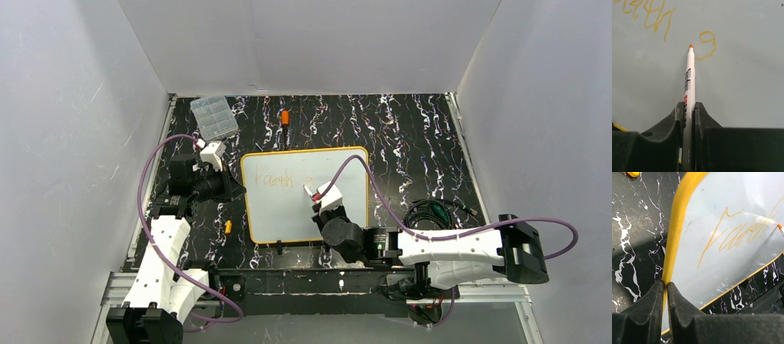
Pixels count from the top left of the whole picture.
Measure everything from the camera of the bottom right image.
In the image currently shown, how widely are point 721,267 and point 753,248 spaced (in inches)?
2.29

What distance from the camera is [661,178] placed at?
1.047ft

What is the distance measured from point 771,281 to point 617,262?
16.66 inches

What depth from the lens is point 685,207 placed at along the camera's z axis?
0.088 meters

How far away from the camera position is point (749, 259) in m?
0.264

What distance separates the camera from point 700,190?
0.091 m

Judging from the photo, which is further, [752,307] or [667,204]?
[752,307]

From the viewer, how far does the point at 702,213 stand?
106 mm

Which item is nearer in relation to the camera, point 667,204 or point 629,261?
point 629,261

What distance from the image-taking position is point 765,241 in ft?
0.811

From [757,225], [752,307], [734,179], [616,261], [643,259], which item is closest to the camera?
[734,179]

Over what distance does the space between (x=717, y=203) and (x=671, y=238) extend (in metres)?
0.035

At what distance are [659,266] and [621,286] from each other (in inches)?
2.99

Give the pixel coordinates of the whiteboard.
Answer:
(748,269)

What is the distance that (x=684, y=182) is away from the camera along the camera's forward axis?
0.081 meters

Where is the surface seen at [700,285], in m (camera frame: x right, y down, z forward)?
(0.002, 0.033, 0.205)

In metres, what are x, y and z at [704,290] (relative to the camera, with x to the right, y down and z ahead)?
(0.008, 0.043, 0.231)

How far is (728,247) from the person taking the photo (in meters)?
0.175
